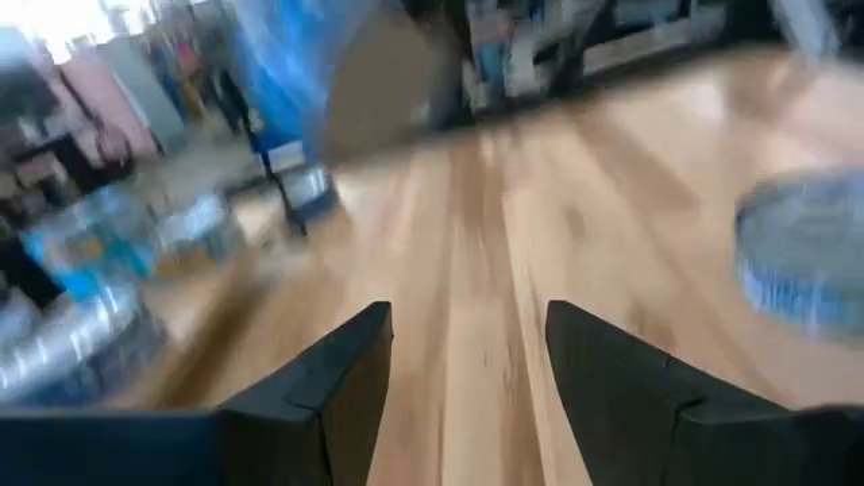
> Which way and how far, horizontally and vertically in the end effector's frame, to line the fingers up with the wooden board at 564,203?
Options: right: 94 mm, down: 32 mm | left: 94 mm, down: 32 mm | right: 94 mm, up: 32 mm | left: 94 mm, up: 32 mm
right: 94 mm, down: 32 mm
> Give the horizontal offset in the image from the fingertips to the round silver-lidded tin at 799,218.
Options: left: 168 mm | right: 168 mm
right: 168 mm
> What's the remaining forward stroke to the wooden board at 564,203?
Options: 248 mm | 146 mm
248 mm
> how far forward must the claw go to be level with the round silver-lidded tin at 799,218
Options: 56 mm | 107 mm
107 mm
